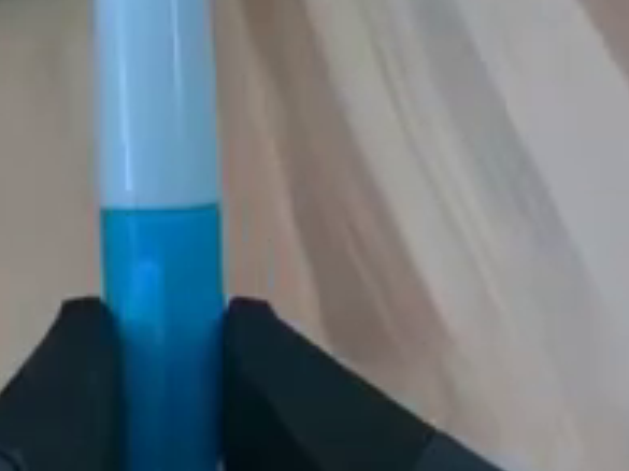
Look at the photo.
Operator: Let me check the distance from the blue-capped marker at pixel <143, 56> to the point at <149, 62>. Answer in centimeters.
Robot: Just about 0.1 cm.
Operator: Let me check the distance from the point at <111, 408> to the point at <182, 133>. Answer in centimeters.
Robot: Just about 3.0 cm.
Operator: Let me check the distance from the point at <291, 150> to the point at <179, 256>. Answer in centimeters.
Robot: Just about 33.1 cm.
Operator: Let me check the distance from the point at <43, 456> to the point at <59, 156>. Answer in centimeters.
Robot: Just about 39.2 cm.
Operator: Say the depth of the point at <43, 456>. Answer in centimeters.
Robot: Around 7.0 cm.
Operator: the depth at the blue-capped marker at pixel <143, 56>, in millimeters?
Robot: I'd estimate 100 mm.
